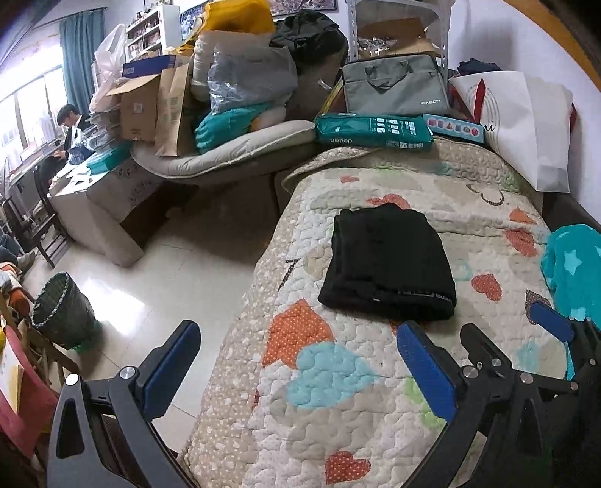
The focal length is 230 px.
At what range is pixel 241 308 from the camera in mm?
367

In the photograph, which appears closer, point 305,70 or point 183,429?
point 183,429

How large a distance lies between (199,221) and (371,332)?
41.51 inches

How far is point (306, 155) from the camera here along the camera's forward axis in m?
0.626

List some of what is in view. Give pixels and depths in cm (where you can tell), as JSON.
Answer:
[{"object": "glossy tiled floor", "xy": [167, 271], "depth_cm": 86.8}, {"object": "woven green wastebasket", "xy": [61, 313]}, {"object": "person", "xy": [71, 123]}]

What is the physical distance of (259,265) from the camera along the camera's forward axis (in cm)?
43.4

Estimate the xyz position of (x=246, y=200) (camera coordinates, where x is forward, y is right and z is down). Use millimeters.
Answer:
(1205, -285, -231)

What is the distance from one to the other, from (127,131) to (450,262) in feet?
3.880

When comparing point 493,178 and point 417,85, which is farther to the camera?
point 417,85

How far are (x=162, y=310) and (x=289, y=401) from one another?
0.715 metres

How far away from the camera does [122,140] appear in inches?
29.76

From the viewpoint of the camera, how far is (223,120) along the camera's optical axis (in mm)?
589

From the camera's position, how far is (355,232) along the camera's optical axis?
0.317m

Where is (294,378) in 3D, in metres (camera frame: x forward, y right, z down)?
(0.234, -0.007, 0.152)

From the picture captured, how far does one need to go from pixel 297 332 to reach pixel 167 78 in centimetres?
87.7

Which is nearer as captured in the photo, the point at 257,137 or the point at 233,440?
the point at 233,440

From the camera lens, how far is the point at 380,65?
0.652 meters

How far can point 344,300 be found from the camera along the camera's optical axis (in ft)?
0.909
